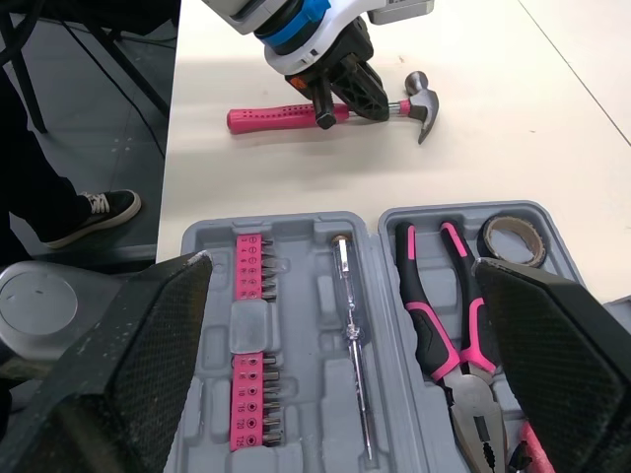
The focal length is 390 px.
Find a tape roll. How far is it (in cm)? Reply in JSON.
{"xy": [511, 224], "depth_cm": 26.1}
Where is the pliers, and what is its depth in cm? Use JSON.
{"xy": [463, 373], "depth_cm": 20.9}
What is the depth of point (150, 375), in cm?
6.5
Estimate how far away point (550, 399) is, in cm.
7.1
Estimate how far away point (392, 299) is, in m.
0.230
